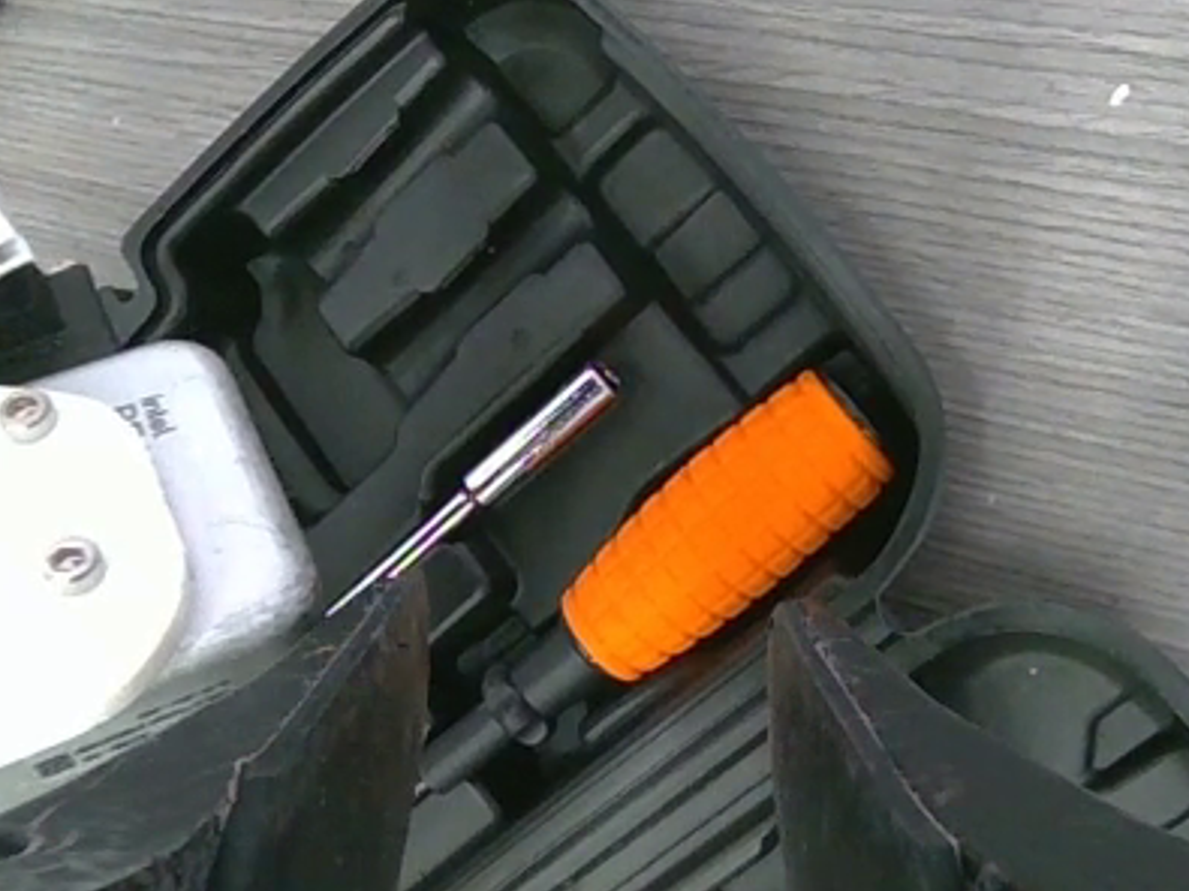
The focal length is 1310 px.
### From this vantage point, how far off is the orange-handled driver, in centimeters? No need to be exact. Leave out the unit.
23

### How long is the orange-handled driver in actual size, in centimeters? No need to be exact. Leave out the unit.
10

